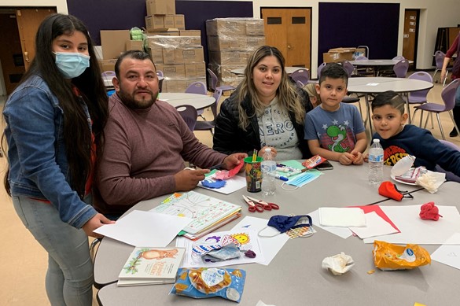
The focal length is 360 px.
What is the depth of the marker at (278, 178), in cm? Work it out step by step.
Opposite edges: (269, 174), (288, 180)
Physical span across the line of sight: about 10.6 cm
Apparent span = sqrt((288 - 269)^2 + (180 - 174)^2) = 20 px
Distance from the camera = focal length * physical span / apparent span = 360 * 10.6 / 20 = 190.8 cm
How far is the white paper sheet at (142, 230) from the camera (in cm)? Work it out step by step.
Opposite edges: (93, 231), (192, 220)
Physical span across the line of sight: about 38.7 cm
Apparent span = sqrt((192 - 93)^2 + (231 - 220)^2) = 100 px
Distance from the camera = focal length * physical span / apparent span = 360 * 38.7 / 100 = 139.3 cm
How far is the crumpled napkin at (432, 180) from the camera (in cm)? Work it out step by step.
Opposite edges: (418, 177), (437, 190)
Physical span across the line of sight: about 11.2 cm
Apparent span = sqrt((437 - 418)^2 + (190 - 177)^2) = 23 px
Distance from the camera = focal length * physical span / apparent span = 360 * 11.2 / 23 = 175.3 cm
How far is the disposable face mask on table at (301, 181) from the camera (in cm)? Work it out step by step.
Opposite edges: (281, 187), (321, 172)
Physical span across the line of sight: about 22.0 cm
Apparent span = sqrt((321 - 281)^2 + (187 - 172)^2) = 43 px
Distance from the camera = focal length * physical span / apparent span = 360 * 22.0 / 43 = 184.2 cm
